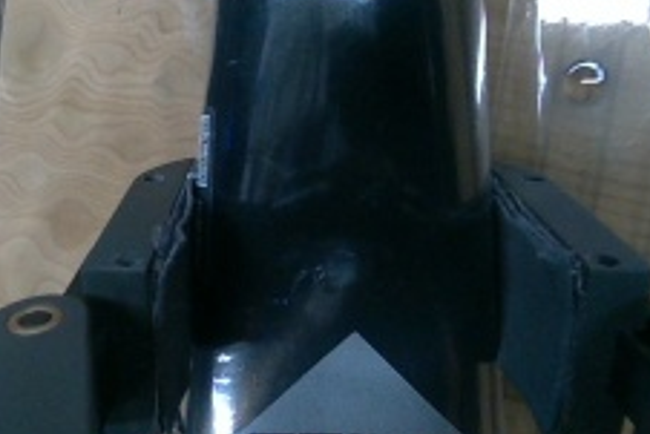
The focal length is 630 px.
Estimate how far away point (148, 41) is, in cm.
17.5
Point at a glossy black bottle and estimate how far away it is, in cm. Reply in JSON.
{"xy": [346, 228], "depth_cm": 8.0}
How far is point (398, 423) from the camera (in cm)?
7.8
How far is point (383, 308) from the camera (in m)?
0.08
